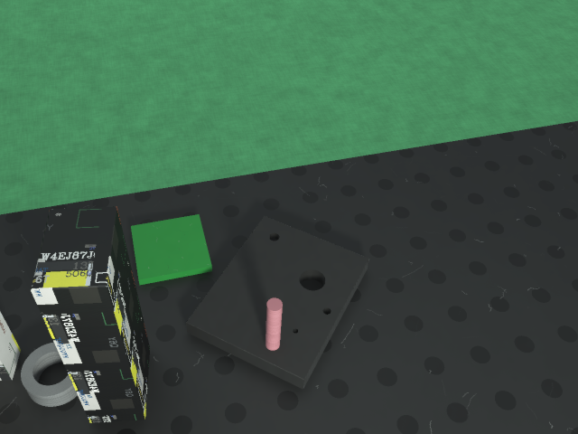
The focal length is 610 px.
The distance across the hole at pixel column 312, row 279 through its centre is 1.0 inches.
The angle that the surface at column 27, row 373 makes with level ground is 1 degree.
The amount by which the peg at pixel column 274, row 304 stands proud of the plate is 2.4 inches.
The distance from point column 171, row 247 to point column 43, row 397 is 7.5 inches.
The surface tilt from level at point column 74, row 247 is 0 degrees.
